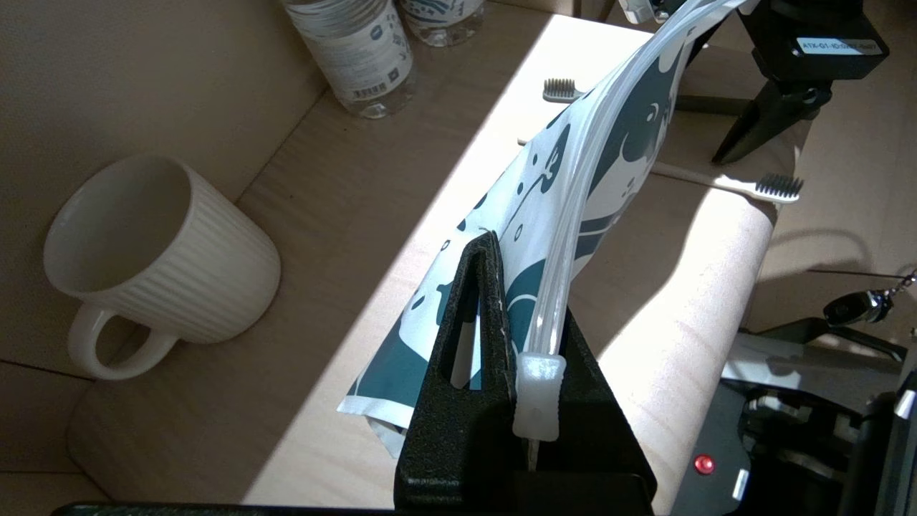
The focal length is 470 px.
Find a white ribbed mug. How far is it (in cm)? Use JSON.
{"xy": [167, 262], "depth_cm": 24.1}
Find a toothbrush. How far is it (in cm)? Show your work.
Location: (559, 92)
Edges: (543, 90), (578, 90)
Size in pixels = 578 - 543 = 35 px
True size: about 2.6 cm
Depth = focal length * true size / size in pixels = 470 * 2.6 / 35 = 34.9 cm
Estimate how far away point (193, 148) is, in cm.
32.7
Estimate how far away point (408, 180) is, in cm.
34.8
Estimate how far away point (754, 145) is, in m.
0.27
